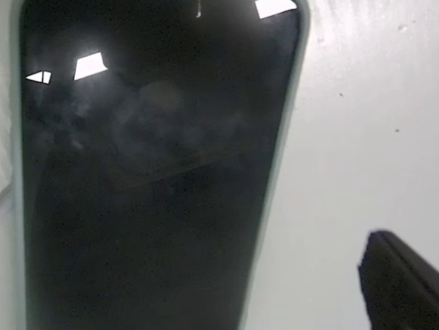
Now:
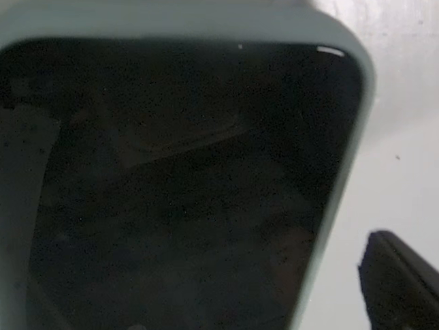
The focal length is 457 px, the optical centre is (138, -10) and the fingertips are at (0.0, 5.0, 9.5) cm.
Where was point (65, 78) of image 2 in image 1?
[81, 15]
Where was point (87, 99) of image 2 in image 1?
[97, 32]
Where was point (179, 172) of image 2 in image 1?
[166, 90]
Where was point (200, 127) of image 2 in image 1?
[182, 52]
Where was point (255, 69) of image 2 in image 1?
[222, 6]
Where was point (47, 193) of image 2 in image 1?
[65, 109]
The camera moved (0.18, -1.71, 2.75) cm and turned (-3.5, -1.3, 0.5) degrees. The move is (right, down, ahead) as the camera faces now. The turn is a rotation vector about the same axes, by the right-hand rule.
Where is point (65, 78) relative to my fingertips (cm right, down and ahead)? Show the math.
In image 1: (81, 15)
Lens distortion: small
Corrected for the turn = (81, 15) rotated by (3.5, 1.3, -0.5) degrees = (92, -13)
Parallax in y = -13 − 78 = -91 px
Pixels from centre = -13 − (-10) = -3 px
Depth = (focal length × move down − pixels from centre × move ahead) ÷ parallax = (457 × (-1.71) − (-3) × 2.75) ÷ (-91) = (-781.47 − (-8.25)) ÷ (-91) = -773.22 ÷ (-91) = 8.5 cm
Right of the camera = (x − centre x) × depth ÷ focal length = (65 − 138) × 8.5 ÷ 457 = -1.4 cm
Down from the camera = (y − centre y) × depth ÷ focal length = (78 − (-10)) × 8.5 ÷ 457 = 1.6 cm
From the fingertips = (right, down, depth) − fingertips = (-1.4, 1.6, 8.5) − (0.0, 5.0, 9.5) = (-1.4, -3.4, -1.0) cm
Between the fingers? no
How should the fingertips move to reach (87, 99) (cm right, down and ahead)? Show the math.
In image 1: (97, 32)
Lens distortion: small
Corrected for the turn = (97, 32) rotated by (3.5, 1.3, -0.5) degrees = (108, 4)
Parallax in y = 4 − 99 = -95 px
Pixels from centre = 4 − (-10) = 14 px
Depth = (focal length × move down − pixels from centre × move ahead) ÷ parallax = (457 × (-1.71) − 14 × 2.75) ÷ (-95) = (-781.47 − 38.5) ÷ (-95) = -819.97 ÷ (-95) = 8.6 cm
Right of the camera ≈ -1.0 cm
Down from the camera ≈ 1.9 cm
From the fingertips = (right, down, depth) − fingertips = (-1.0, 1.9, 8.6) − (0.0, 5.0, 9.5) = (-1.0, -3.1, -0.9) cm
Between the fingers? no
